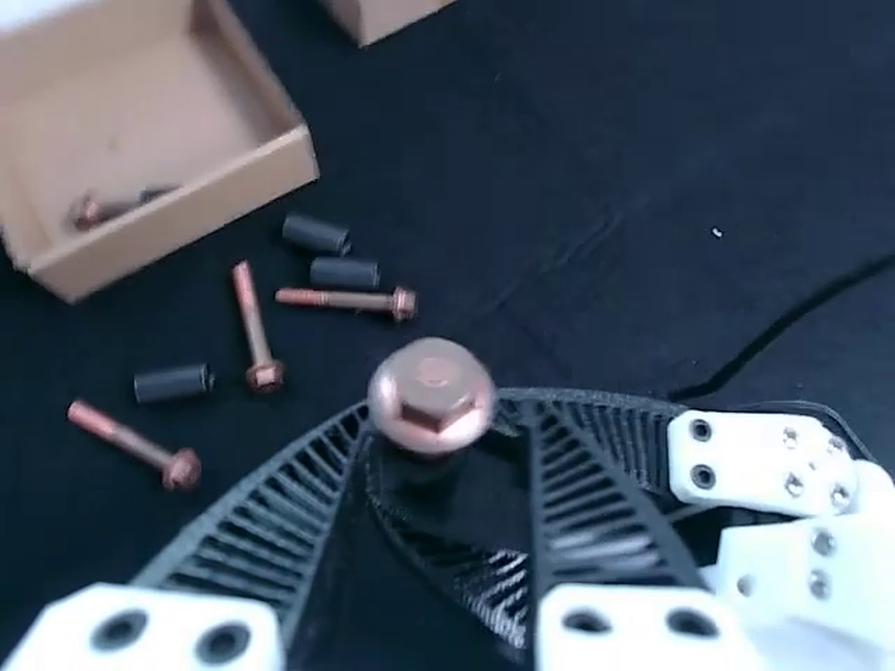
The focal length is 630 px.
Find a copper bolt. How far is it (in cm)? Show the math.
Position in the image: (431, 396)
Opposite edges: (391, 439), (473, 357)
Size in the image = sqrt((473 - 391)^2 + (439 - 357)^2) = 116 px
Physical size: about 2.3 cm
Depth = focal length * physical size / size in the image = 630 * 2.3 / 116 = 12.5 cm
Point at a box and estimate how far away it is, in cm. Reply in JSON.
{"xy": [155, 140], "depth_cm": 38.9}
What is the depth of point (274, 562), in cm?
9.0
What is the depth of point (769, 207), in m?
0.373
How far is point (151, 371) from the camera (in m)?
0.337
